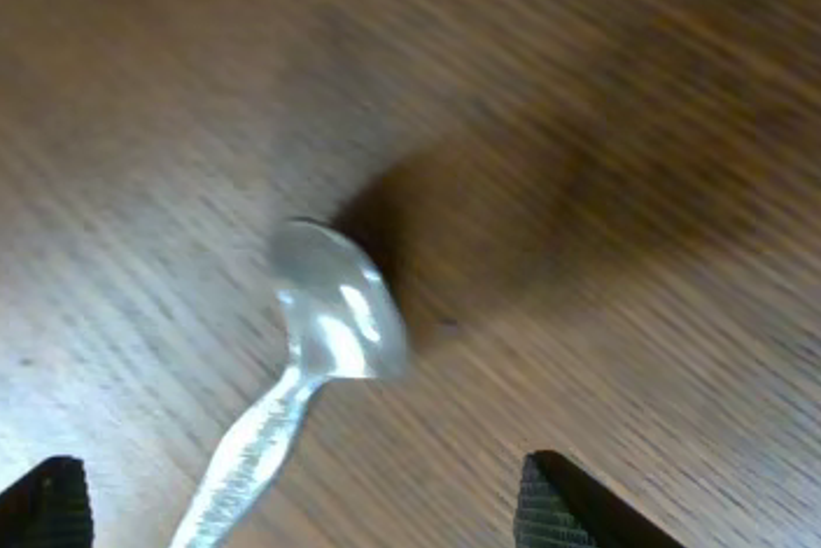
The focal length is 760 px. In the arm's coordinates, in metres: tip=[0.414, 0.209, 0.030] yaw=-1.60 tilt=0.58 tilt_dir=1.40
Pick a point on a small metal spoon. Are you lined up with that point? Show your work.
Small metal spoon: at (346, 329)
Going straight down, the gripper lands at: (426, 366)
Offset right in the picture ~ -0.012 m
Offset up in the picture ~ 0.006 m
Picture right, in the arm's axes = (cos(yaw), sin(yaw)) = (cos(-1.60), sin(-1.60)) = (-0.029, -1.000)
Picture up, in the arm's axes = (-sin(yaw), cos(yaw)) = (1.000, -0.029)
Move = offset right * picture right + offset up * picture up = -0.012 * (-0.029, -1.000) + 0.006 * (1.000, -0.029) = (0.006, 0.012) m
Goal = tip + move = (0.414, 0.209) + (0.006, 0.012) = (0.420, 0.221) m
Distance to move = sqrt(0.006**2 + 0.012**2) = 0.013 m
Lined up (within 0.02 m)? 0.013 < 0.02, so yes
